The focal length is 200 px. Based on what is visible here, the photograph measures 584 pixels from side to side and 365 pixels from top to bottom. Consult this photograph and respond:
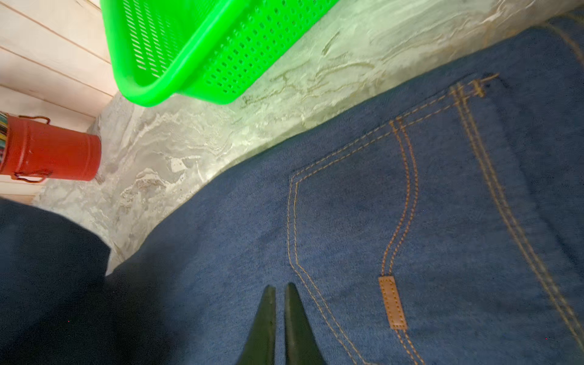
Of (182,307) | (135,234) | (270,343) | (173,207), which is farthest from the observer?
(135,234)

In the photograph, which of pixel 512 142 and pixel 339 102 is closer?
pixel 512 142

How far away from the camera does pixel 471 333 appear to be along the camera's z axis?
114 millimetres

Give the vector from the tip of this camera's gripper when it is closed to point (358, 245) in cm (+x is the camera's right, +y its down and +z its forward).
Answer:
(5.9, -0.5, 5.4)

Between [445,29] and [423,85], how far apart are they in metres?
0.07

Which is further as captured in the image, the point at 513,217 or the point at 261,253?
the point at 261,253

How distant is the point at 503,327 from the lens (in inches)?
4.29

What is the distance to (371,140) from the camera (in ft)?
0.46

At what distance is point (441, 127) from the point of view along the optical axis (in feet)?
0.40

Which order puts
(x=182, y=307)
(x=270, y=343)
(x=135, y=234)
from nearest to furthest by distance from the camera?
(x=270, y=343) < (x=182, y=307) < (x=135, y=234)

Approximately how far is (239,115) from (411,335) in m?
0.24

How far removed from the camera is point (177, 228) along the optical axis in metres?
0.24

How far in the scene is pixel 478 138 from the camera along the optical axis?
0.11 meters

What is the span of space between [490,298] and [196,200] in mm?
245

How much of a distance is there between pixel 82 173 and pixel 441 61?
1.825ft

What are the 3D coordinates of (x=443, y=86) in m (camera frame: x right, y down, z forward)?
(0.097, -0.051, 0.120)

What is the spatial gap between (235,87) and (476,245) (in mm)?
224

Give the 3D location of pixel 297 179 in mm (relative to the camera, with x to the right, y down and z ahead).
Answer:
(15, 0, 168)

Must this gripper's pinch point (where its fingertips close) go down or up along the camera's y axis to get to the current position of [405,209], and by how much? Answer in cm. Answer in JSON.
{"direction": "up", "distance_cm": 3.2}

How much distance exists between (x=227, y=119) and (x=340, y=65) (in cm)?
13.8

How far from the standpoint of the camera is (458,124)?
0.12 meters

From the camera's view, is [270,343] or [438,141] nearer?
[270,343]

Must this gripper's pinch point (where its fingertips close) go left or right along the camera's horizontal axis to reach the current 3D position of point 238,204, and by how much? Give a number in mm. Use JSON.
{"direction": "left", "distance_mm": 37}

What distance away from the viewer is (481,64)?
11.1 centimetres

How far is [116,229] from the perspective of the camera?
1.146ft

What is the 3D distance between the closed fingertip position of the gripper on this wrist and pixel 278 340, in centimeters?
10.8

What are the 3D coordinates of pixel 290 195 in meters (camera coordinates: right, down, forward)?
(0.010, 0.013, 0.171)
